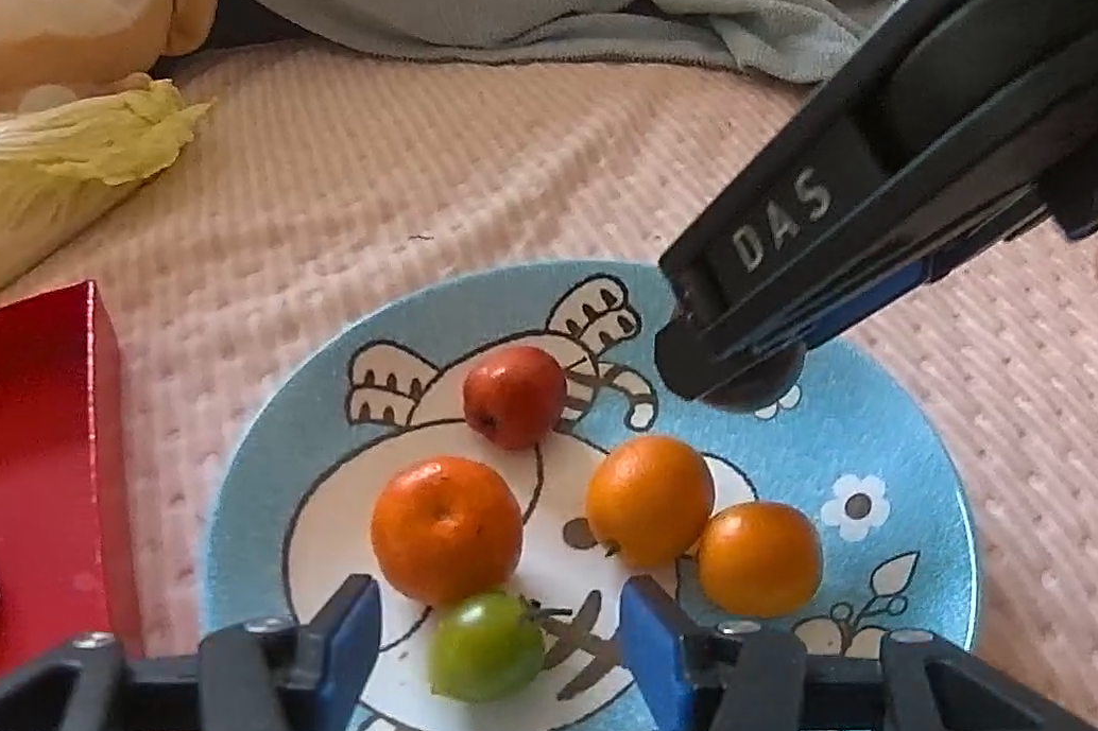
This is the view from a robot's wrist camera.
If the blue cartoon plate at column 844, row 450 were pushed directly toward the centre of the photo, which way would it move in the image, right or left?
left
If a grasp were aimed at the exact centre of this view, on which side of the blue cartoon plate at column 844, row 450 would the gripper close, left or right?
left
